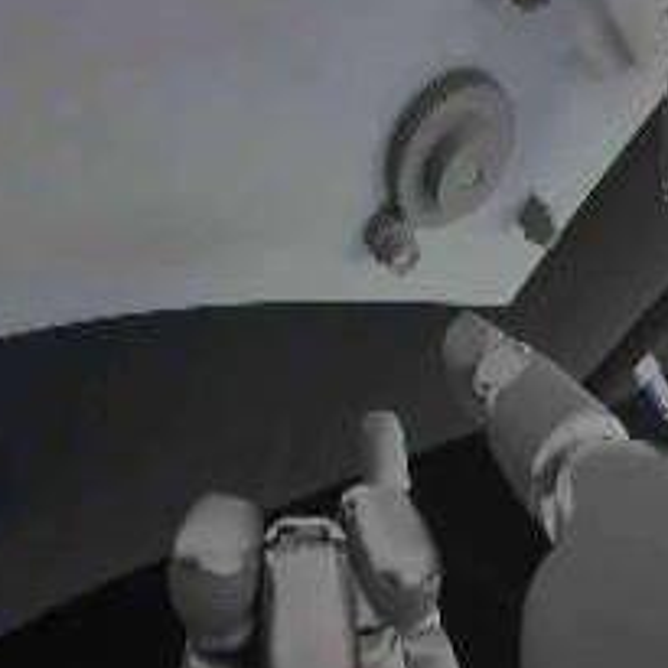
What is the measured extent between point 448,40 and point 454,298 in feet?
0.500

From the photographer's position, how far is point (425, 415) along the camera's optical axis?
1.329 ft

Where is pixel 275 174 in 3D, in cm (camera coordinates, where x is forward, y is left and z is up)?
(16.2, 2.2, 4.6)

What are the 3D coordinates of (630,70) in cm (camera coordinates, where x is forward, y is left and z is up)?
(19.8, -14.7, 13.0)

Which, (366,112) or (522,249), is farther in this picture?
(522,249)

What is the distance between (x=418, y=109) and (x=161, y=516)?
227 mm

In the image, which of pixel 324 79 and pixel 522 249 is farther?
pixel 522 249

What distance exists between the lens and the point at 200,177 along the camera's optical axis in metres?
0.148

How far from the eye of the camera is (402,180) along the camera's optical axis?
6.99 inches

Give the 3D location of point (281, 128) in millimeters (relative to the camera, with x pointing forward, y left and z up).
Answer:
(151, 20, 56)

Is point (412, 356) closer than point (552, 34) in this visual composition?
No

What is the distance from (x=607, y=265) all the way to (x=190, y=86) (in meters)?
0.406

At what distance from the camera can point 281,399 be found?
259 millimetres

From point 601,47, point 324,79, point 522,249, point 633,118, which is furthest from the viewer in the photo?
point 522,249

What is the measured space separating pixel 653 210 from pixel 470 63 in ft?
0.992

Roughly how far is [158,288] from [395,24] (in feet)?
0.353

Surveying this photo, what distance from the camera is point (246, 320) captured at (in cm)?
20.4

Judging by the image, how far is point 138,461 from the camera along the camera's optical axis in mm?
219

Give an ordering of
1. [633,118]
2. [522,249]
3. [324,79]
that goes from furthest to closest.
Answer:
[522,249] > [633,118] > [324,79]

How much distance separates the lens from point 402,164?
173 mm

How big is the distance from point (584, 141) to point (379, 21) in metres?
0.158

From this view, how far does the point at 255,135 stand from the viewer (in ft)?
0.486

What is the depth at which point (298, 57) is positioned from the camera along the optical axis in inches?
5.39
